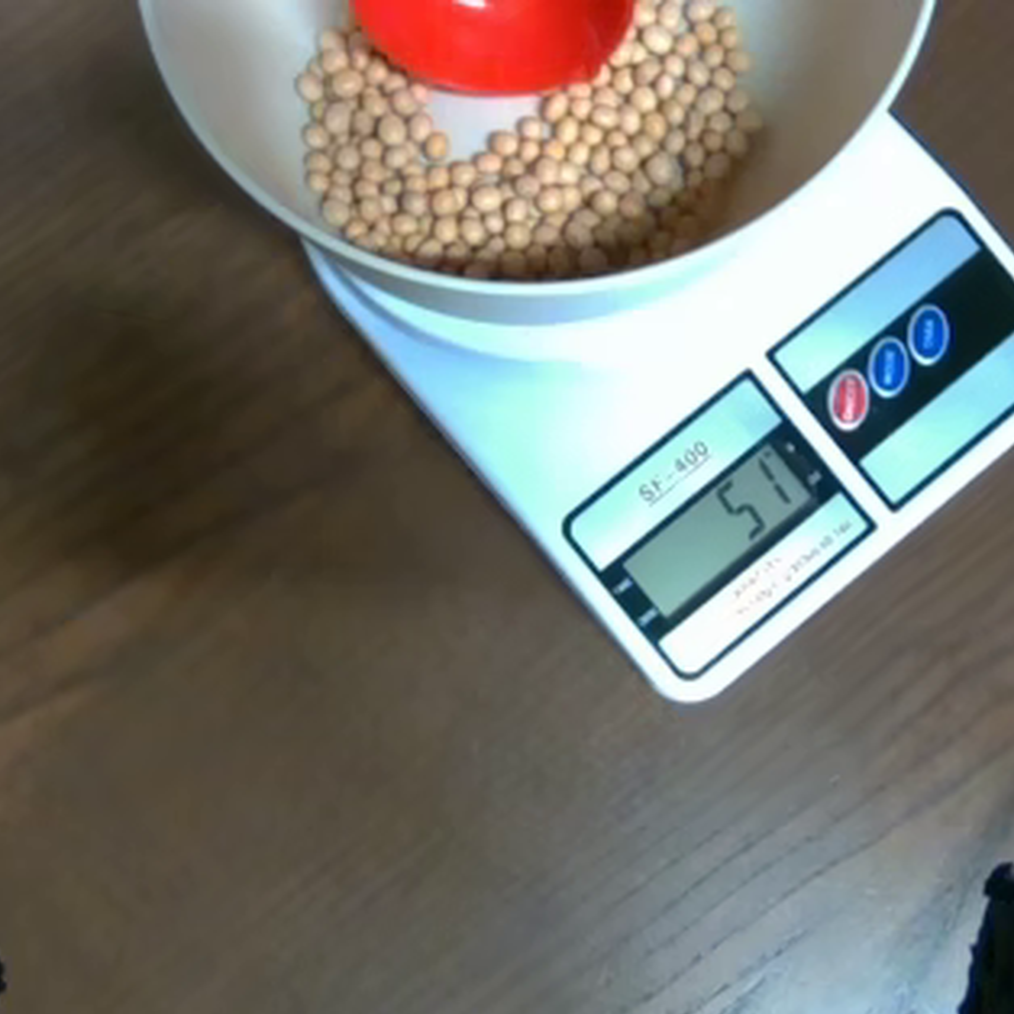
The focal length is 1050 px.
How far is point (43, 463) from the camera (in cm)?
31.1
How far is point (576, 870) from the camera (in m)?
0.293
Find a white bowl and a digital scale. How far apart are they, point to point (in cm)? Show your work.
White bowl: pixel (208, 66), depth ≈ 23.5 cm
Digital scale: pixel (718, 437), depth ≈ 28.6 cm
Offset across the image ≈ 14.7 cm
Depth offset = 28.6 − 23.5 = 5.1 cm
Distance = √(offset across the image² + depth offset²) = √(14.7² + 5.1²) = 15.6 cm
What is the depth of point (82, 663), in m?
0.303
